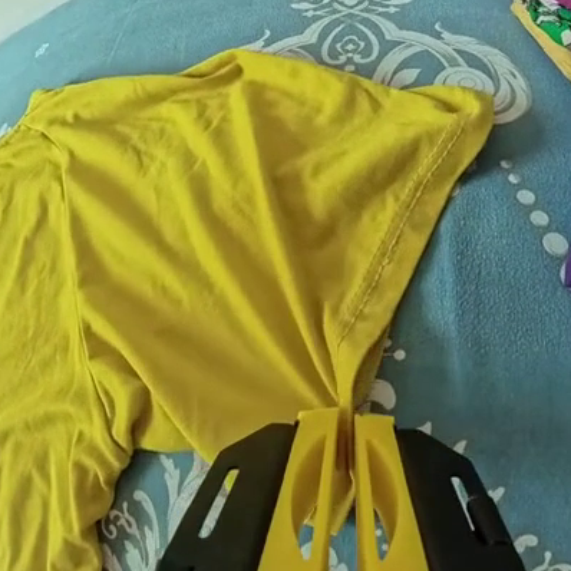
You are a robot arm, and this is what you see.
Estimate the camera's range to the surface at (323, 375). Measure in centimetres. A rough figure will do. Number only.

22

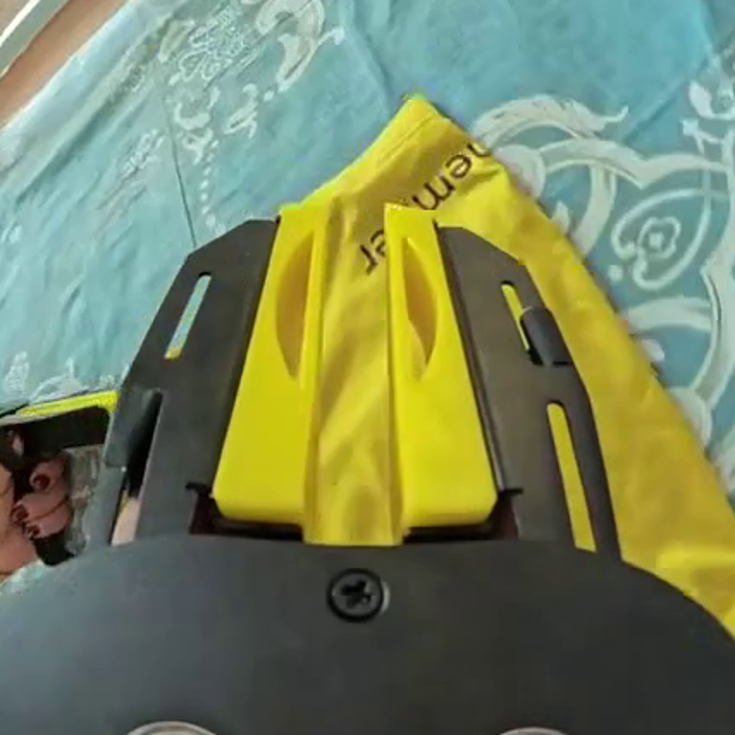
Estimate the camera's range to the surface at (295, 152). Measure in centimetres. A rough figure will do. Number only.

37

